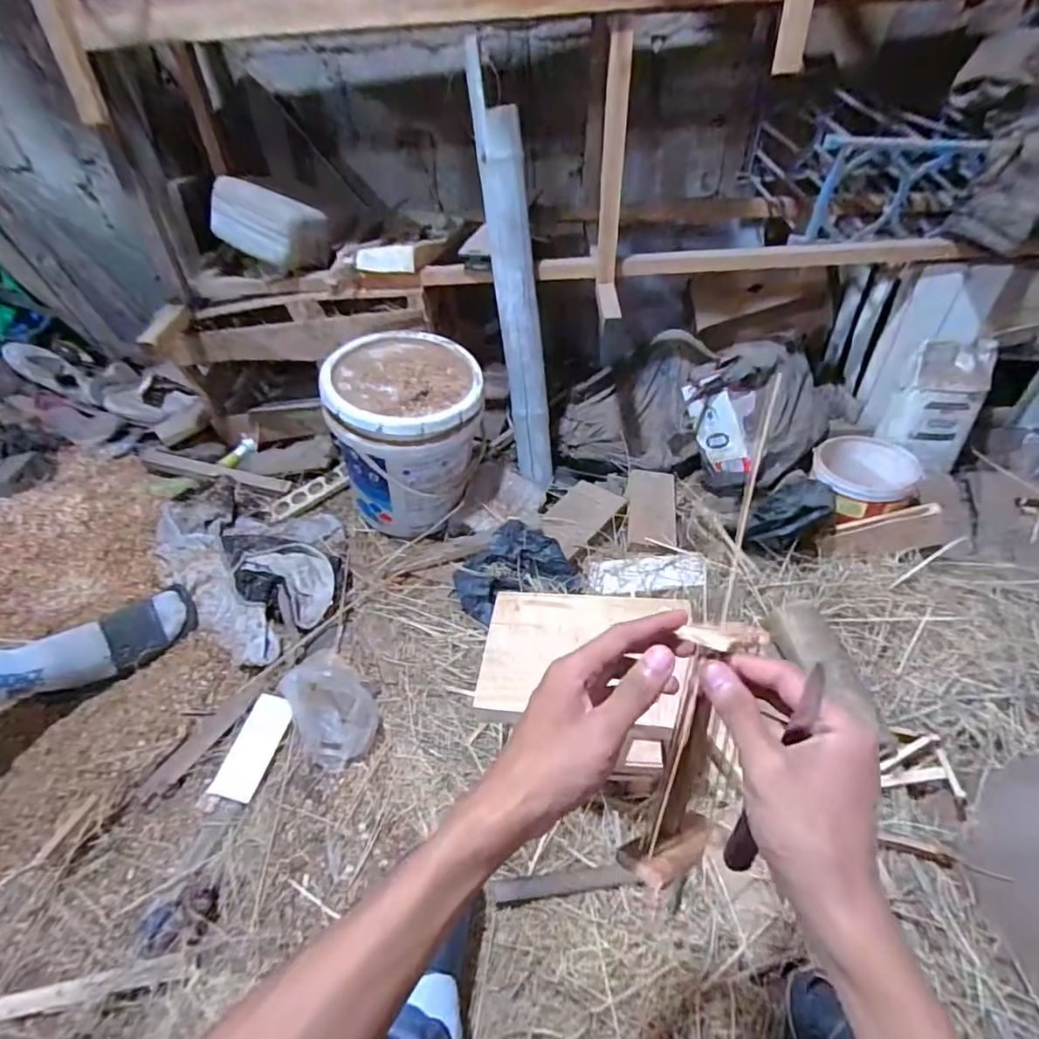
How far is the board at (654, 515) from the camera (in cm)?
123.3
